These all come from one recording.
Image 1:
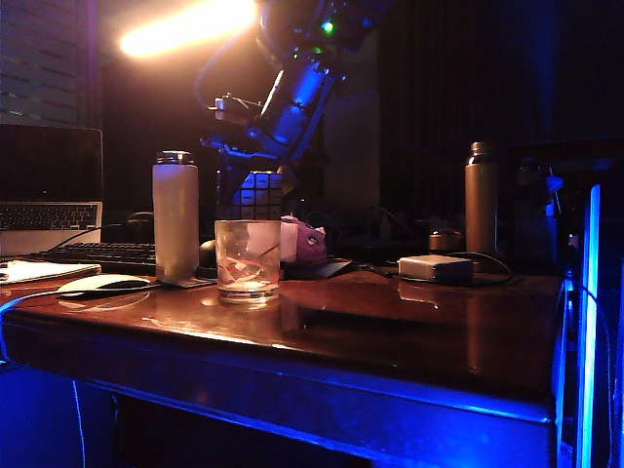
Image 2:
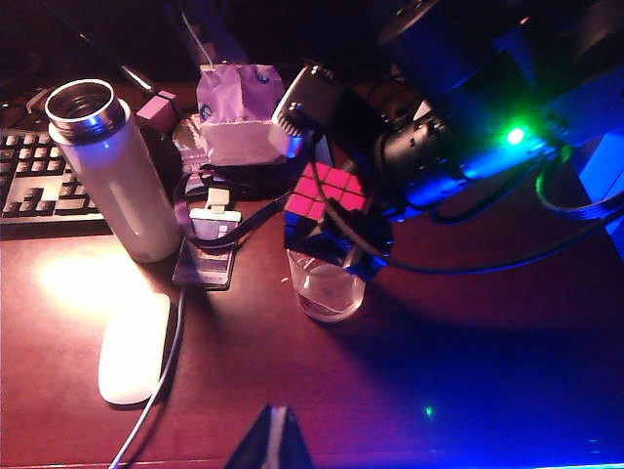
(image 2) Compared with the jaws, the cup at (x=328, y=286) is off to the right.
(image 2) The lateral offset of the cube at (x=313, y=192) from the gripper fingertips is 0.001 meters to the right.
